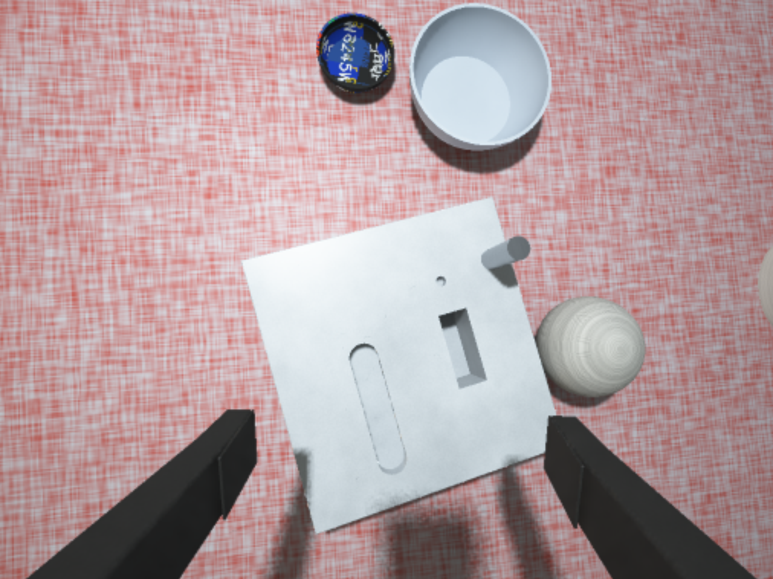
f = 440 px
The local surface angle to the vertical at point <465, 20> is 14°.
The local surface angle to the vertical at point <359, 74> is 90°.
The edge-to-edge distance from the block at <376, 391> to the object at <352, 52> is 9 cm.
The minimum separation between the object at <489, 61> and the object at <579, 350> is 11 cm.
